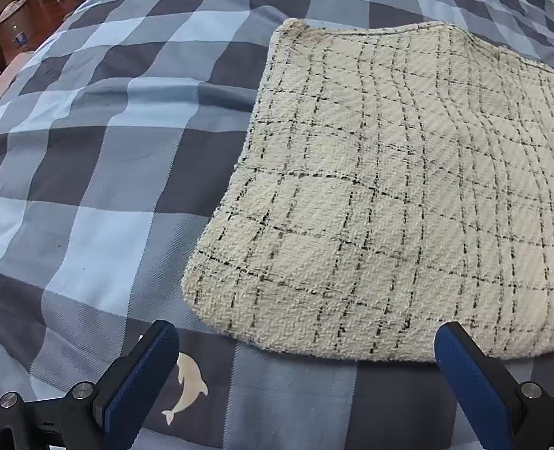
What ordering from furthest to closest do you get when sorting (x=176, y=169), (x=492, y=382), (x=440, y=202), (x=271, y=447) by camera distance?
(x=176, y=169)
(x=440, y=202)
(x=271, y=447)
(x=492, y=382)

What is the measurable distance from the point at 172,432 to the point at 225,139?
0.713ft

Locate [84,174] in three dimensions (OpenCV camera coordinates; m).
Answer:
(-0.168, -0.044, 0.230)

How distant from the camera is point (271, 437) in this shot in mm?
160

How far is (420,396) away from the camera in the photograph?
167mm

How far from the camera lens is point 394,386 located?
0.170m

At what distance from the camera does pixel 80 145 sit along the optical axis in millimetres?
241

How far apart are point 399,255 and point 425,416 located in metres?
0.114

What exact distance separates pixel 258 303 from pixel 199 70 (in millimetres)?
232

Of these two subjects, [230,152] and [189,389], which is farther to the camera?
[230,152]

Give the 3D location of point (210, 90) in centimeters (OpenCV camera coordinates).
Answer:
(-6.2, -12.1, 25.7)

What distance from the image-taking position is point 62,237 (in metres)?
0.209

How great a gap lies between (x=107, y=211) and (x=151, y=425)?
158 mm

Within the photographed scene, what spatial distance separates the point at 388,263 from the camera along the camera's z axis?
0.567 ft

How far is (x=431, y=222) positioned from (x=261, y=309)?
0.120m

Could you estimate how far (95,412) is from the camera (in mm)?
57

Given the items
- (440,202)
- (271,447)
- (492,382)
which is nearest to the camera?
(492,382)

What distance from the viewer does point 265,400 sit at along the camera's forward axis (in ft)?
0.554

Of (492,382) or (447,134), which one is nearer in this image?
(492,382)

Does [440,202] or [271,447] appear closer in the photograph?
[271,447]

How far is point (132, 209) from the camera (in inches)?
8.53

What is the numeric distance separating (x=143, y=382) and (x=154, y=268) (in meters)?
0.129

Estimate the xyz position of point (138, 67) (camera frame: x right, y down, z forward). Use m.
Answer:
(-0.154, -0.170, 0.281)
